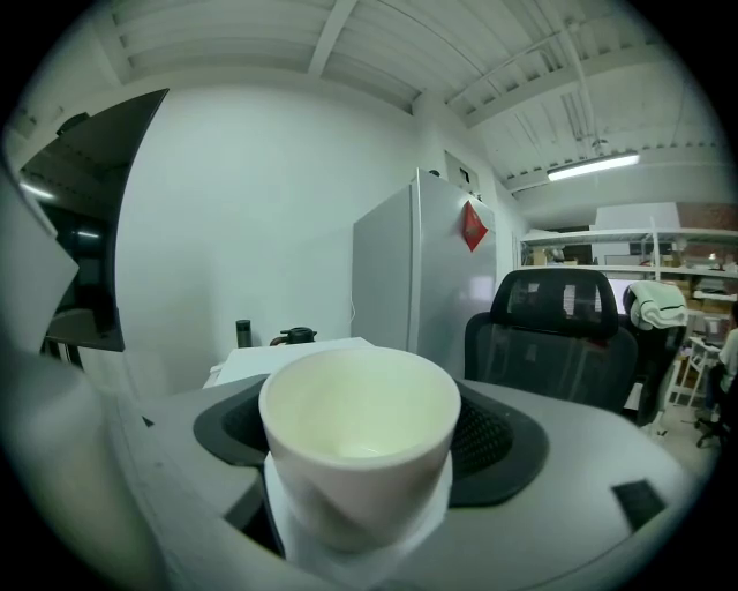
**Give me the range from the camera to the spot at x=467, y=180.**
Depth: 1110 millimeters.

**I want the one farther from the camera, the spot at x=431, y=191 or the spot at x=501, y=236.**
It would be the spot at x=501, y=236.

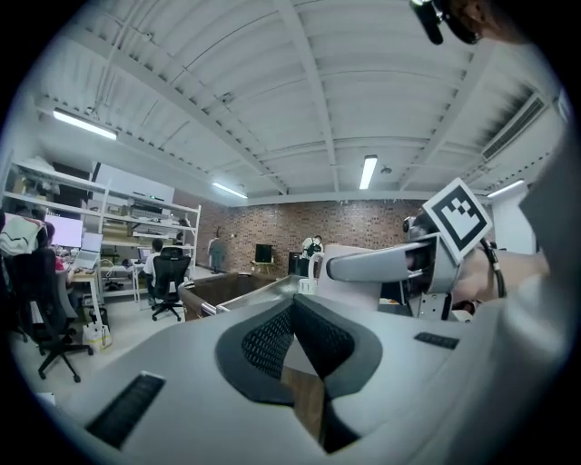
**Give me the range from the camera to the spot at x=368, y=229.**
Depth: 3128 millimeters.

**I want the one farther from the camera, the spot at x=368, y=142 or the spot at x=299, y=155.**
It would be the spot at x=299, y=155.

